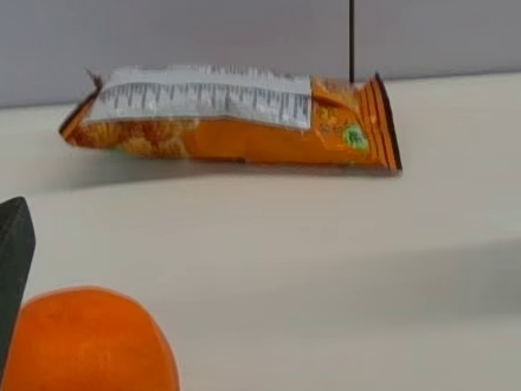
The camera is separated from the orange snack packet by 488 mm.
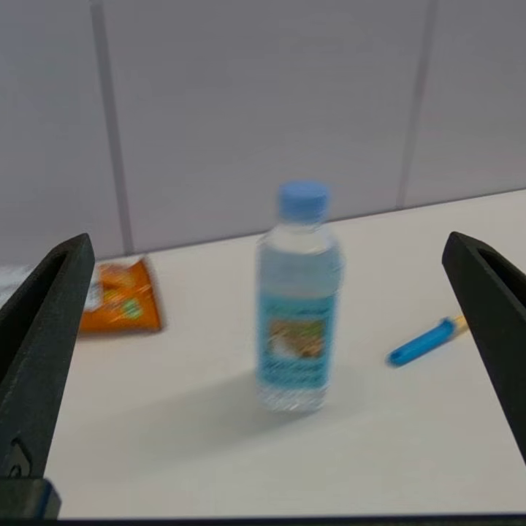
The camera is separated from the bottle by 305 mm.
